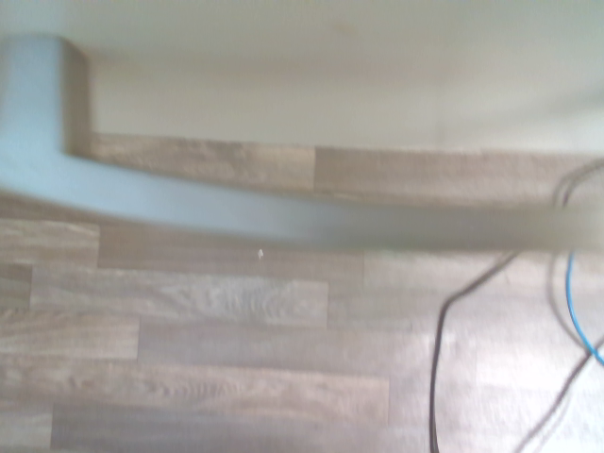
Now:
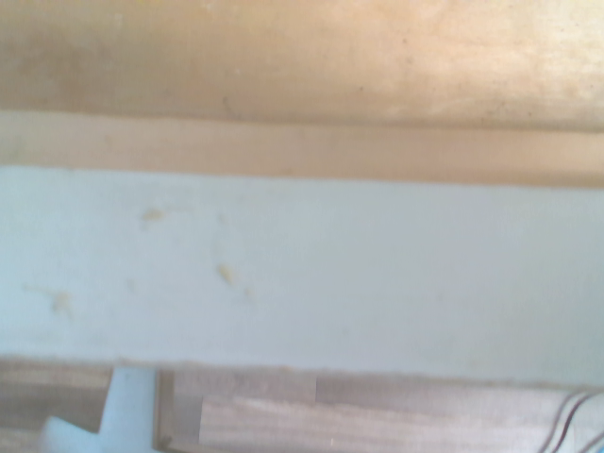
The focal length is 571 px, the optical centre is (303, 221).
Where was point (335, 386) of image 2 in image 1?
[333, 177]
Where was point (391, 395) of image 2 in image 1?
[388, 185]
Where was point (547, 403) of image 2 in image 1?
[543, 189]
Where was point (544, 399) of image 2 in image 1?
[540, 185]
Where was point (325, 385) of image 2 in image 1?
[323, 176]
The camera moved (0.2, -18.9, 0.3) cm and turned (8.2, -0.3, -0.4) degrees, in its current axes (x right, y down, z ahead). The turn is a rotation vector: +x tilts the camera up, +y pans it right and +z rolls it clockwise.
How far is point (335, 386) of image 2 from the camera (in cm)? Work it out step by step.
Match in image 1: (333, 177)
Lens distortion: small
With the camera's turn undone = (333, 177) rotated by (-8.2, 0.3, 0.4) degrees = (336, 259)
Shift in y = 259 - 386 = -127 px
Pixels from centre = 259 - 221 = 38 px
Depth = (focal length · move down - pixels from centre · move ahead) / shift = (571 · (-18.9) - 38 · 0.3) / (-127) = (-10791.9 - 11.4) / (-127) = -10803.3 / (-127) = 85.1 cm
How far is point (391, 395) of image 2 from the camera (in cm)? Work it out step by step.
Match in image 1: (388, 185)
Lens distortion: small
With the camera's turn undone = (388, 185) rotated by (-8.2, 0.3, 0.4) degrees = (391, 267)
Shift in y = 267 - 395 = -128 px
Pixels from centre = 267 - 221 = 46 px
Depth = (focal length · move down - pixels from centre · move ahead) / shift = (571 · (-18.9) - 46 · 0.3) / (-128) = (-10791.9 - 13.8) / (-128) = -10805.7 / (-128) = 84.4 cm
